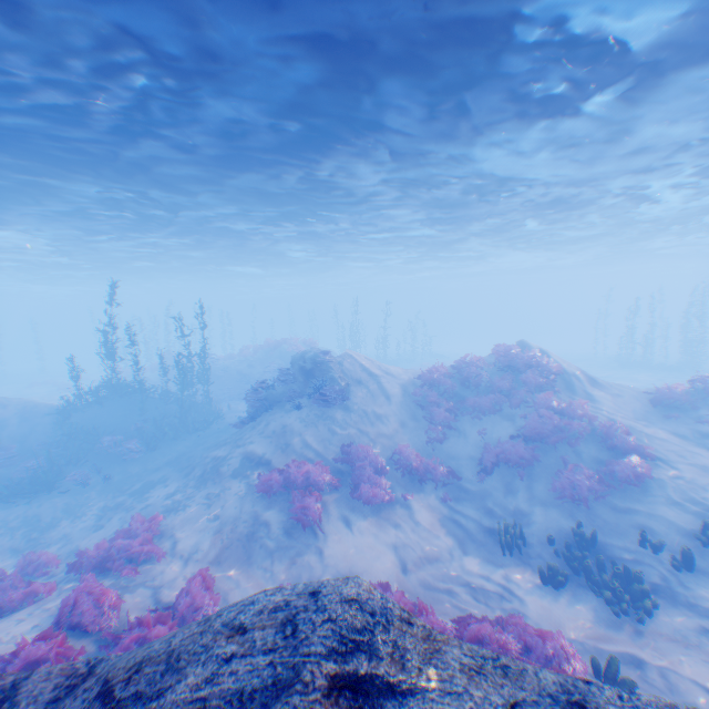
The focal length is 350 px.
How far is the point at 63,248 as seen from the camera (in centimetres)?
2903

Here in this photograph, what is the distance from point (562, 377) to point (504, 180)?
10.0m

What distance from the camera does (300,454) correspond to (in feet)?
45.5

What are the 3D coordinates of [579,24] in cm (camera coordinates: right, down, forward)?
(510, -746, 802)

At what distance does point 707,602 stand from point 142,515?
52.1 ft

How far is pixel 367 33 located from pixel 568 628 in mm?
14339

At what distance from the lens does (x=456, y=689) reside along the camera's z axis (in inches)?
121

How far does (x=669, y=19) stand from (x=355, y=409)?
14.6m

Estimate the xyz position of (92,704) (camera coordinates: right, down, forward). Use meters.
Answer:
(-2.31, 3.09, 3.13)

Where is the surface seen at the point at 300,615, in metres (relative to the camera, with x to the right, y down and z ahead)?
(-0.53, 2.57, 3.49)

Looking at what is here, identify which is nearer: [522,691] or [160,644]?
[522,691]

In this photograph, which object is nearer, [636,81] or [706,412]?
[636,81]

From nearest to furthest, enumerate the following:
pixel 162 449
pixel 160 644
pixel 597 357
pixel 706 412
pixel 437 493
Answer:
pixel 160 644, pixel 437 493, pixel 706 412, pixel 162 449, pixel 597 357

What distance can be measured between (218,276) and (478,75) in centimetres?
4772

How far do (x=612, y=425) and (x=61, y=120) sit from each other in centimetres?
2115

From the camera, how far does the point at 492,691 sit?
313 centimetres

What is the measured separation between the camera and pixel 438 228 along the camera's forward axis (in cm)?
2717

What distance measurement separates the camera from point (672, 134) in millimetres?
13430

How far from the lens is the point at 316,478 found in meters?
12.1

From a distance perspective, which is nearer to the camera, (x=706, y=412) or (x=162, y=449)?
(x=706, y=412)

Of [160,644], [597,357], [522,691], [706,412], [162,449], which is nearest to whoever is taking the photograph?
[522,691]

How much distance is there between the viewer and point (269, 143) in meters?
12.9

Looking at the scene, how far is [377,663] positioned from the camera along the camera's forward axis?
10.5 ft
